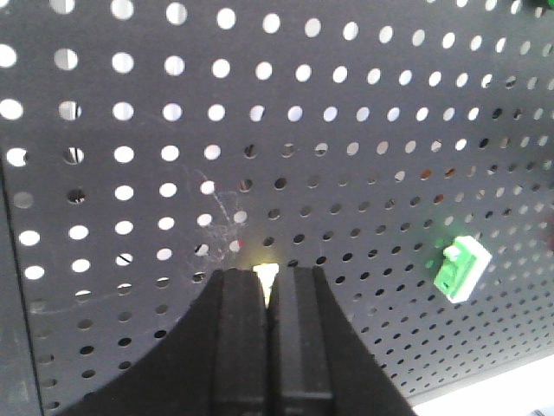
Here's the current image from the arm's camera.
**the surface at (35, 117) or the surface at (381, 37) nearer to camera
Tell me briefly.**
Pretty sure it's the surface at (35, 117).

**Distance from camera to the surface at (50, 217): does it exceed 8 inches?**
no

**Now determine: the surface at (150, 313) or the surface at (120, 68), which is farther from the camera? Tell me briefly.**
It's the surface at (150, 313).

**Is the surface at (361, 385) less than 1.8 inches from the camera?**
no

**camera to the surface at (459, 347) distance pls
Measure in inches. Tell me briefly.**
About 13.5 inches.

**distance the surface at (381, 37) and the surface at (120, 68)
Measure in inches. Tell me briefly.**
They're about 3.8 inches apart.

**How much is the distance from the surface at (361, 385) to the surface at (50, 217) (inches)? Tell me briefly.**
Somewhere around 5.0 inches.

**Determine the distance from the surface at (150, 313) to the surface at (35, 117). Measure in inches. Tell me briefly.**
~4.0 inches

